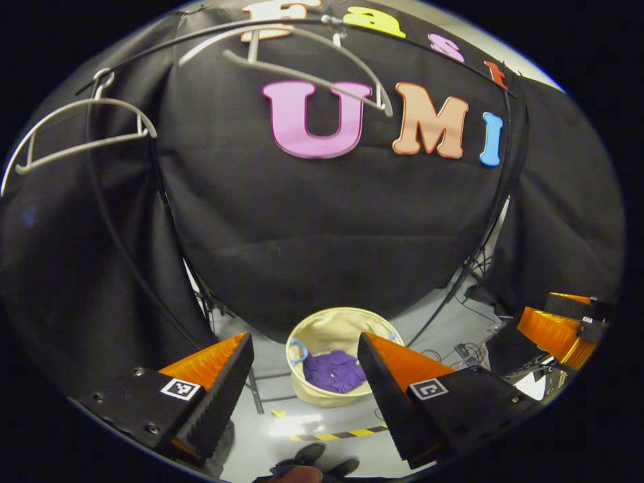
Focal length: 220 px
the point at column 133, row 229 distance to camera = 40.4 cm.
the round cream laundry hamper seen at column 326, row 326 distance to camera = 67.3 cm.
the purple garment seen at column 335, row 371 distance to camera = 70.1 cm.
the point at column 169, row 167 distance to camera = 44.7 cm.
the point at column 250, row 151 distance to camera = 51.5 cm.
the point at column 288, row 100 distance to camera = 44.9 cm.
